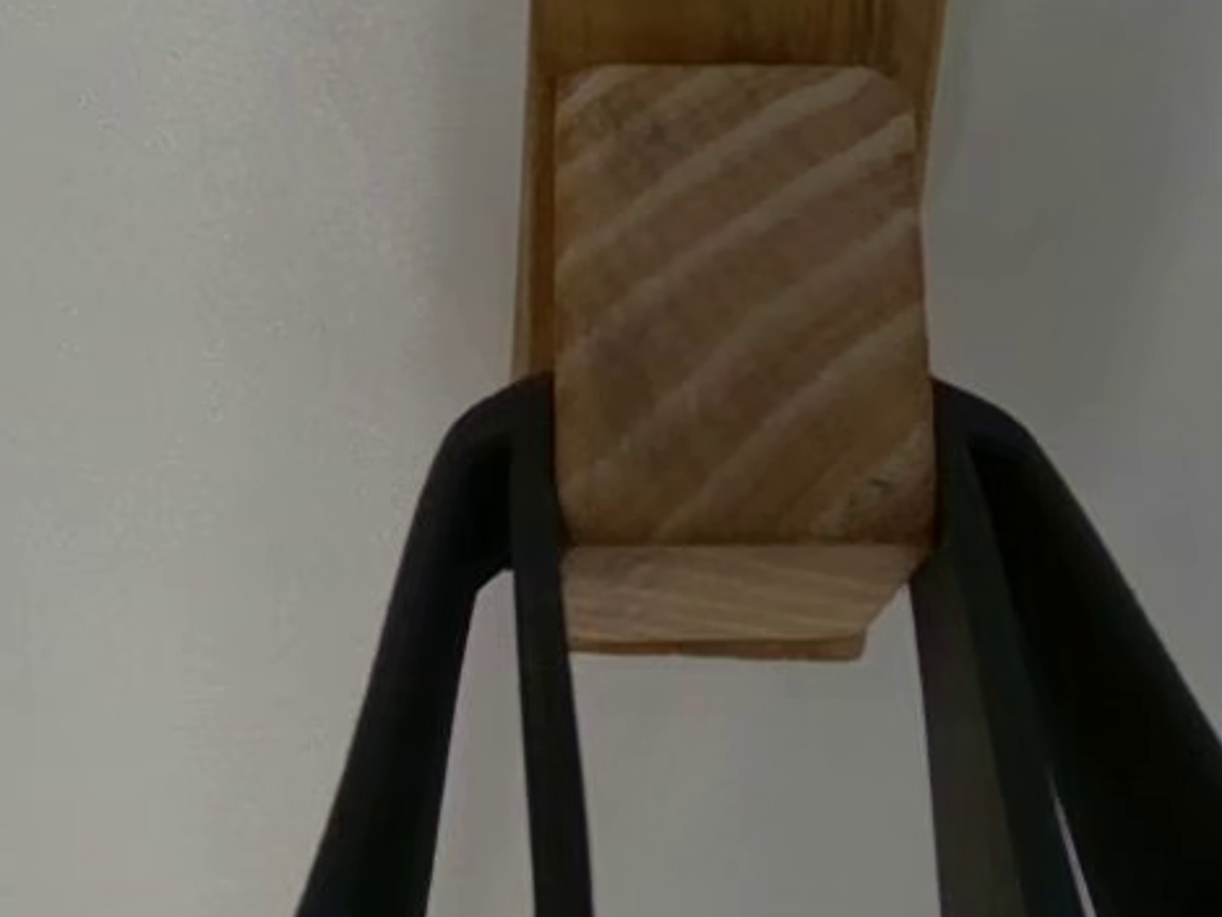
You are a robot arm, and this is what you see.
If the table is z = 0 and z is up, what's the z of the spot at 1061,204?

About 0.0 cm.

